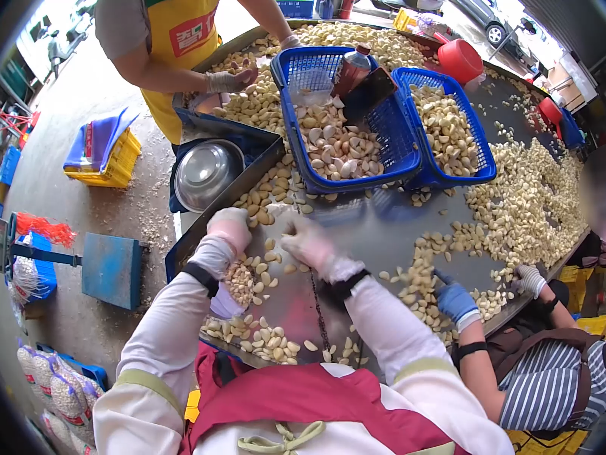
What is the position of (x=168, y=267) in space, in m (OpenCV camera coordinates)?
(-0.288, 0.085, 0.430)

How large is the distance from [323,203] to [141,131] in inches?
68.07

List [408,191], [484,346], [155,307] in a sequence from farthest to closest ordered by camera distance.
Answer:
1. [408,191]
2. [484,346]
3. [155,307]

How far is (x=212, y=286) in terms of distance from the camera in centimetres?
34.6

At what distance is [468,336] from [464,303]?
7.9 cm

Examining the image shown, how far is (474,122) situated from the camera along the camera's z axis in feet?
1.443

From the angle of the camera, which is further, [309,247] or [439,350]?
[309,247]

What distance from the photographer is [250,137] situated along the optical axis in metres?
0.499

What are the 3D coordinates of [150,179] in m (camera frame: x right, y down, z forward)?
(-1.035, -0.318, 1.290)

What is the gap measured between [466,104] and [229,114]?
25.92 inches

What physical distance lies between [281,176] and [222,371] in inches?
18.44

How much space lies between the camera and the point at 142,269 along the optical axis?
1172mm

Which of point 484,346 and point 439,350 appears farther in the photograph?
point 484,346

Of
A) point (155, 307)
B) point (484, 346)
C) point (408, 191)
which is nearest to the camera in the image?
point (155, 307)

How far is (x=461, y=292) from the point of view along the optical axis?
421 millimetres

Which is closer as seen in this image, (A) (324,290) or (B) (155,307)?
(B) (155,307)

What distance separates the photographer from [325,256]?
0.379 meters

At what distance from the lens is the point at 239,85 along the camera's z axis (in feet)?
1.651

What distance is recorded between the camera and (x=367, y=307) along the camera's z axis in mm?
341

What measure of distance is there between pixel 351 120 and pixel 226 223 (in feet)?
1.142

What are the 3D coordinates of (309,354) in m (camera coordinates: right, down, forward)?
(0.010, 0.278, 0.453)

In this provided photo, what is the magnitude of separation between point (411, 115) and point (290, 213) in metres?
0.347

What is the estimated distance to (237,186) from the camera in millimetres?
504
